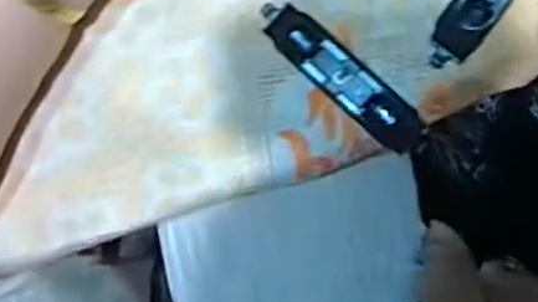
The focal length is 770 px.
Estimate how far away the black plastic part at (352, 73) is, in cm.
29.9
